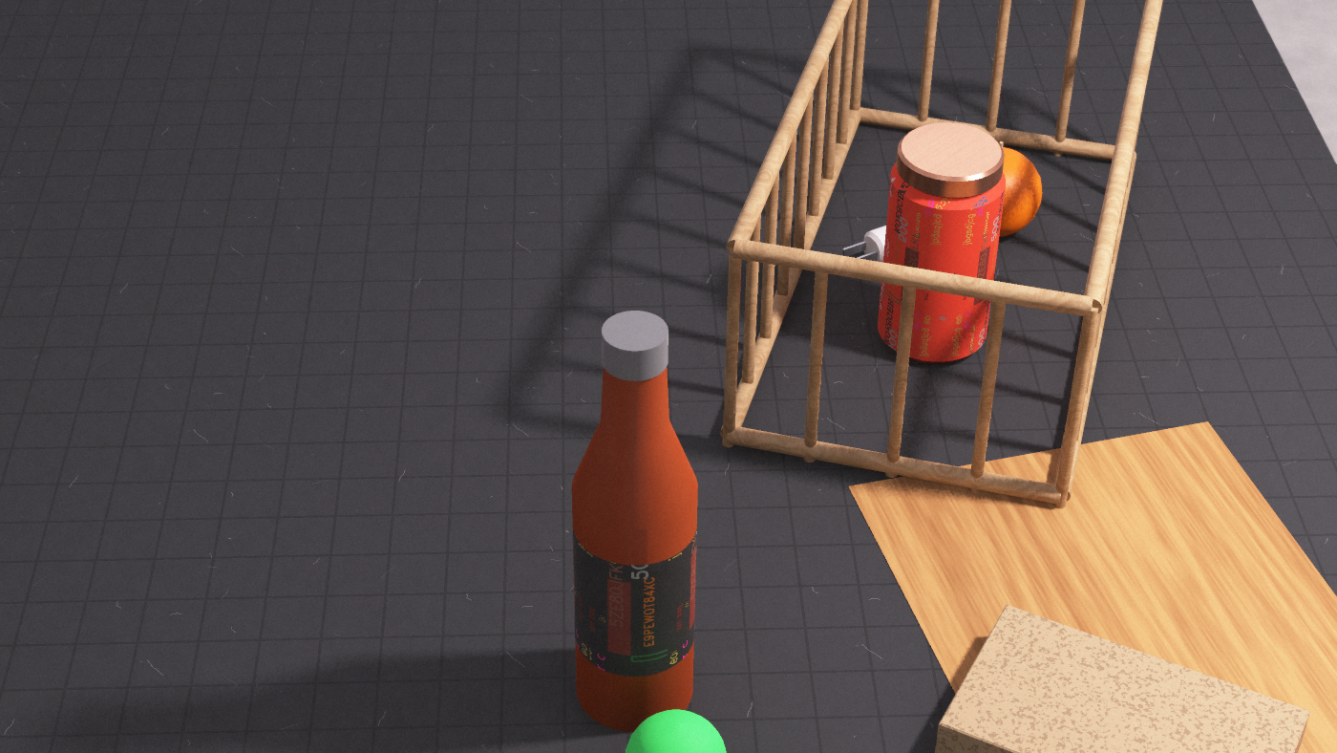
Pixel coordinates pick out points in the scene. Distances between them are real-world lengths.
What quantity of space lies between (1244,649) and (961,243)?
0.941 ft

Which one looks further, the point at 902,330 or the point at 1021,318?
the point at 1021,318

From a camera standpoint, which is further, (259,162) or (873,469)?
(259,162)

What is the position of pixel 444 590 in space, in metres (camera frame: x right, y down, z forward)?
(-0.121, 0.115, 1.174)

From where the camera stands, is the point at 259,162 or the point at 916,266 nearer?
the point at 916,266

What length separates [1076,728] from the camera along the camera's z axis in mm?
1068

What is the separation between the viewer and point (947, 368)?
4.362 ft

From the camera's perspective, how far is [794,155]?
4.268 ft

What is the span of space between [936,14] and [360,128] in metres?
0.410

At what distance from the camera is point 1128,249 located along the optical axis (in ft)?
4.692

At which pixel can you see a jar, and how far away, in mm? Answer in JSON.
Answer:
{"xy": [943, 235], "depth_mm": 1266}

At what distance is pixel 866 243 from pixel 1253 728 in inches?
17.94

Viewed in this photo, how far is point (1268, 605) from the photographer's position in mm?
1170

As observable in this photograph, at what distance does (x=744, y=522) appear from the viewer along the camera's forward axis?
1.219 metres

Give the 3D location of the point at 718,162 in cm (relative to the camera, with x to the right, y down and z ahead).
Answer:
(3.5, -14.8, 150.7)

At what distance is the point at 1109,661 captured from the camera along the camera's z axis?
1103 mm

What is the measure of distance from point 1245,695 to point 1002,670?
0.121 meters

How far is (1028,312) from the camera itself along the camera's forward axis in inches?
54.13
